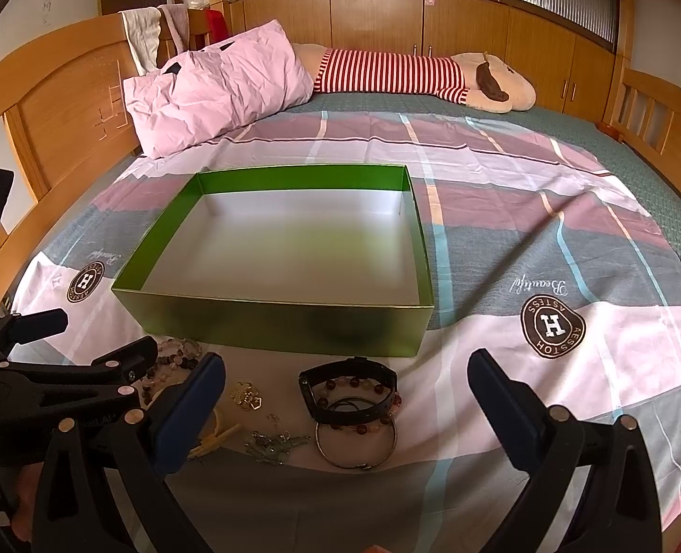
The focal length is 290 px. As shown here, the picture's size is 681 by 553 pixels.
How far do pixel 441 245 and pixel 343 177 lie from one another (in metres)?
0.143

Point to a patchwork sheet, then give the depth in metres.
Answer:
(565,256), 0.308 metres

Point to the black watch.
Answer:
[352,393]

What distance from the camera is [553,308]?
0.847 feet

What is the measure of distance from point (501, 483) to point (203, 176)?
1.524 feet

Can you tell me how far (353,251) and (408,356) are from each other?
140 millimetres

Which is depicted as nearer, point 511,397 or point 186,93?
point 511,397

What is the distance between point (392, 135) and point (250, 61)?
484mm

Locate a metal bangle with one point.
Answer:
(357, 449)

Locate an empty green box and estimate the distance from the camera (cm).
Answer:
(277, 329), 21.9 cm

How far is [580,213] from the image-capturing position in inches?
14.47

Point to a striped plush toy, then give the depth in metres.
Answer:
[423, 77], 0.821 metres

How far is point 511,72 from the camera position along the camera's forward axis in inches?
29.50

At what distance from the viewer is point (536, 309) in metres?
0.259

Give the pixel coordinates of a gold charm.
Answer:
(245,395)

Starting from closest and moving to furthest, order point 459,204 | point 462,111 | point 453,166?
point 459,204 → point 453,166 → point 462,111

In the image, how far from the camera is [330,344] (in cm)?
22.8

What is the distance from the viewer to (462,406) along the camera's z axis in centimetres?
20.4

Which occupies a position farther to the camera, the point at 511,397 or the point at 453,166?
the point at 453,166

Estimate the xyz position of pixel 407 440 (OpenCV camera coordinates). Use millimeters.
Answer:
(50, 124, 191)

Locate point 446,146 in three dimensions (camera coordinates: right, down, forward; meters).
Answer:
(0.222, -0.272, 0.536)

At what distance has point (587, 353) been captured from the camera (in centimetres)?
20.5

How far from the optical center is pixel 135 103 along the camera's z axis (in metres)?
0.521
